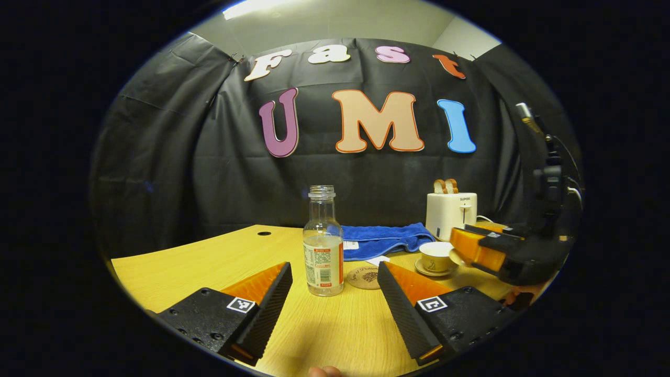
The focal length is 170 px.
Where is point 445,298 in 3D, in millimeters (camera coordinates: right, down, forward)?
(65, 71, 62)

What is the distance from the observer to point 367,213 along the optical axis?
684 millimetres

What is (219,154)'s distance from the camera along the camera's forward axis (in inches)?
28.34

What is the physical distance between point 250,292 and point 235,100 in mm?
1073

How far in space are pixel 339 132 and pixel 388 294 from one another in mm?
676

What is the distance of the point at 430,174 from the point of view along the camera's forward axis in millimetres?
627

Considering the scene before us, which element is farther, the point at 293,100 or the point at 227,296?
the point at 293,100

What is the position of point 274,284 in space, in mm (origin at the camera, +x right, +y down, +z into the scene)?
(-44, 78, 101)

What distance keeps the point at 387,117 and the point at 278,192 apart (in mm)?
621

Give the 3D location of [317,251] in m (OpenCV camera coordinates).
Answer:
(-0.024, 0.100, 0.233)

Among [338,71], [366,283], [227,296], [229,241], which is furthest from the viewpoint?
[338,71]

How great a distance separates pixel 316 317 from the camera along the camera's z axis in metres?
0.187

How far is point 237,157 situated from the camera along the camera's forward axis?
0.742m

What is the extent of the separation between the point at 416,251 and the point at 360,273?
7.76 inches

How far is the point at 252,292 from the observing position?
8.5 centimetres

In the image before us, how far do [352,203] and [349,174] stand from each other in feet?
0.454

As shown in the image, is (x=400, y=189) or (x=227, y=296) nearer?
(x=227, y=296)

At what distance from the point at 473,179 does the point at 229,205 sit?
1.169 m

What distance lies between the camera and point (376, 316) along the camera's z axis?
7.17 inches

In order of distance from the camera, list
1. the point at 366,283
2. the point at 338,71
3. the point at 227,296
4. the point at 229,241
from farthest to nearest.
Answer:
1. the point at 338,71
2. the point at 229,241
3. the point at 366,283
4. the point at 227,296

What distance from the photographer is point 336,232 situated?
9.67 inches

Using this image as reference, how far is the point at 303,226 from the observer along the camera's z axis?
75.1 cm

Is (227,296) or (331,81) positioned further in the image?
(331,81)
